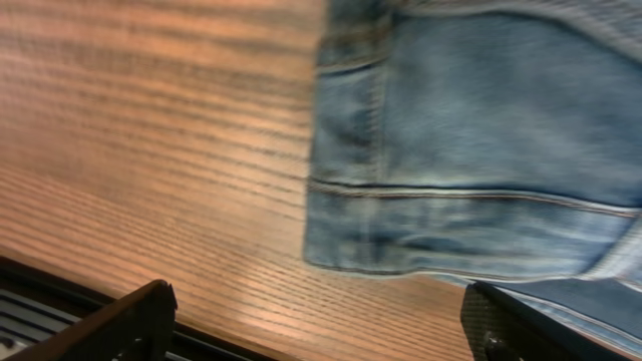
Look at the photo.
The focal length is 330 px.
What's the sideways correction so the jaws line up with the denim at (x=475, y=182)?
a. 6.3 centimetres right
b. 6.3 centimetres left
a.
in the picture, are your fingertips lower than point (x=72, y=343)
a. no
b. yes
a.
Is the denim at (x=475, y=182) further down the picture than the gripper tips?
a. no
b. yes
a.
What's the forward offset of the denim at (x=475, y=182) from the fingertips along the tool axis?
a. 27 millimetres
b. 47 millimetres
b.
